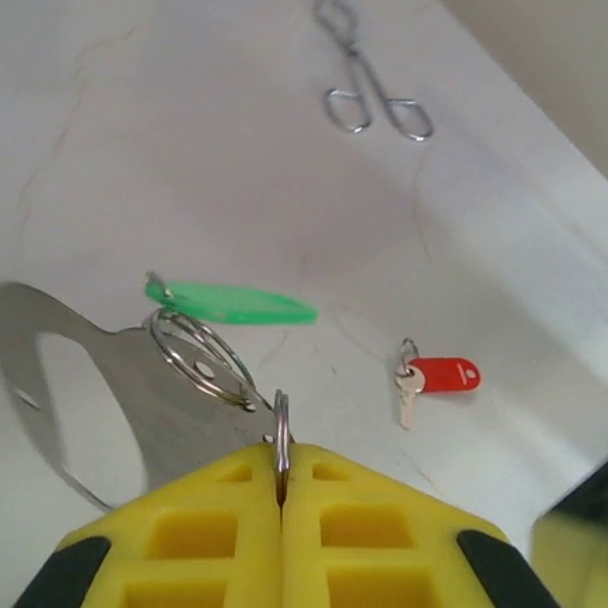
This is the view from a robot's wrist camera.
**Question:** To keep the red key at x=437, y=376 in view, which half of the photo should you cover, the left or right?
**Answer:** Left

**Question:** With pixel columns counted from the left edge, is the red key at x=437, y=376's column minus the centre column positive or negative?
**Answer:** Positive

